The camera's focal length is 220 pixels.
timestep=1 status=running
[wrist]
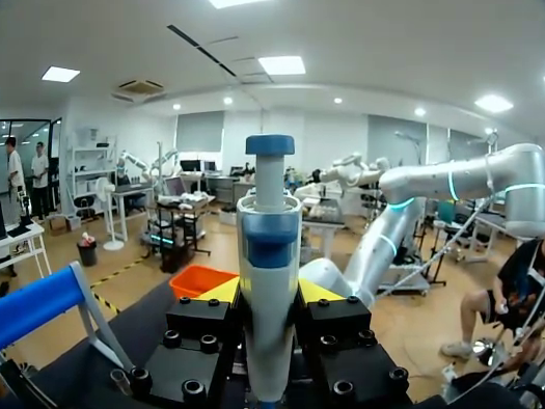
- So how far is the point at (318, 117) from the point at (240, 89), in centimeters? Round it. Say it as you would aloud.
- two hundred eleven centimetres
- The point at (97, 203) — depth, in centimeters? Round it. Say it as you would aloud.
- three hundred thirty-two centimetres
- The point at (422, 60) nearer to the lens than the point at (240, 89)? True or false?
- true
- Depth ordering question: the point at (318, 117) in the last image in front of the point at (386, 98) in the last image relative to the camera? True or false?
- false
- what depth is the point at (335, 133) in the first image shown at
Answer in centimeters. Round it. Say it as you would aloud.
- four hundred eighty-nine centimetres
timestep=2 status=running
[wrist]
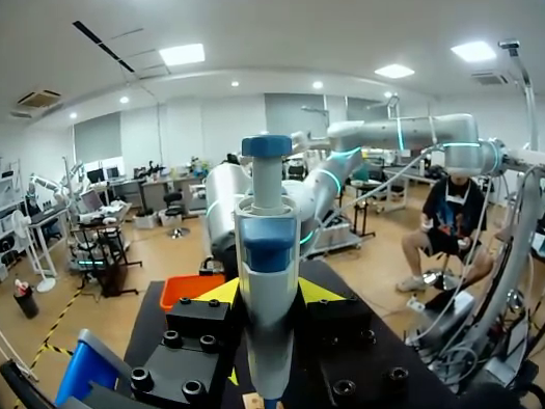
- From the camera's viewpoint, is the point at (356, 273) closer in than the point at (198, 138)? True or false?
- true
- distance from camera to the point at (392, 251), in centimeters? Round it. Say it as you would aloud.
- two hundred twenty-seven centimetres
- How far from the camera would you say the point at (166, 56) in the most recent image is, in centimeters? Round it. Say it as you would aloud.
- two hundred twenty-two centimetres
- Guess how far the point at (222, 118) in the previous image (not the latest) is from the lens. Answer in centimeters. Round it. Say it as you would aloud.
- five hundred forty-three centimetres
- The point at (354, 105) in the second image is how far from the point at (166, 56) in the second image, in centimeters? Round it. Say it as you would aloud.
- five hundred twenty-nine centimetres
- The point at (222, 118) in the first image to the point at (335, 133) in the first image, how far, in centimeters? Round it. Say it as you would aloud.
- two hundred ninety-three centimetres
